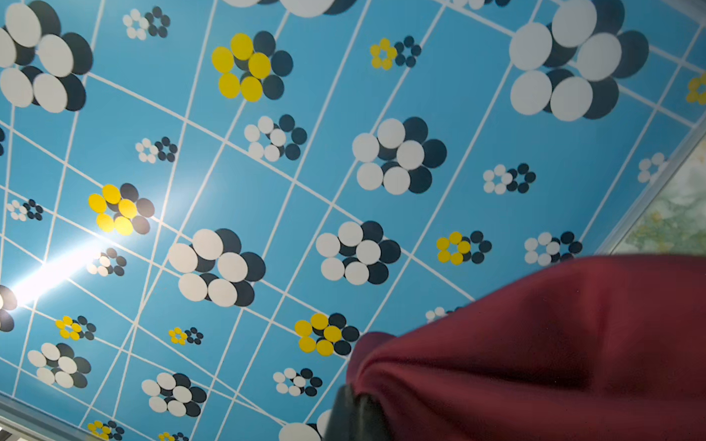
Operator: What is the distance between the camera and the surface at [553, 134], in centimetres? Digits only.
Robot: 41.2
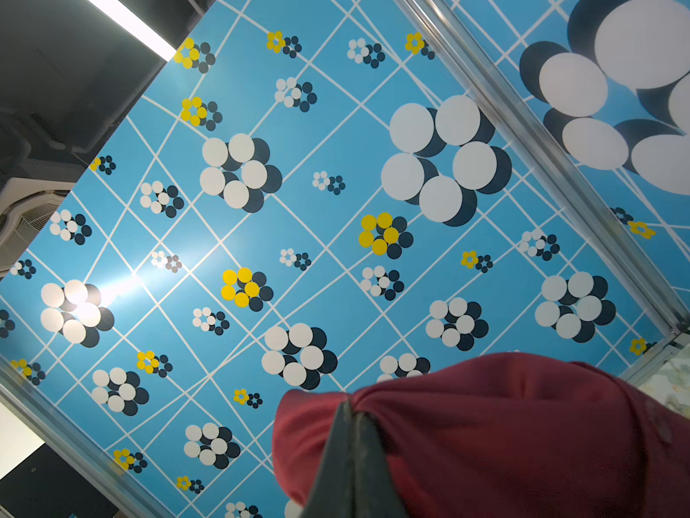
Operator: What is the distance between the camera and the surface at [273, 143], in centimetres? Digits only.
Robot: 51.8
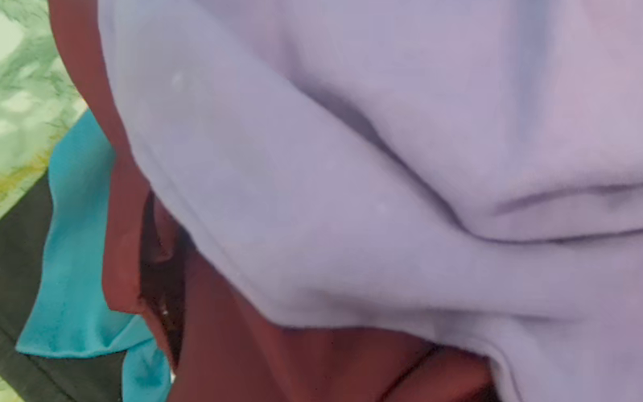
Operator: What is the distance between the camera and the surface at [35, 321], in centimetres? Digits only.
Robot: 27.3
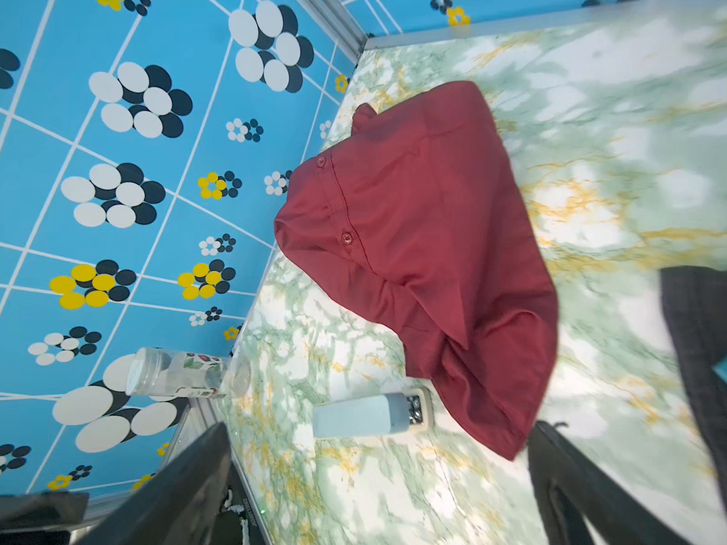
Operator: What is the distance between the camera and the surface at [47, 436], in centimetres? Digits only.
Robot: 56.8
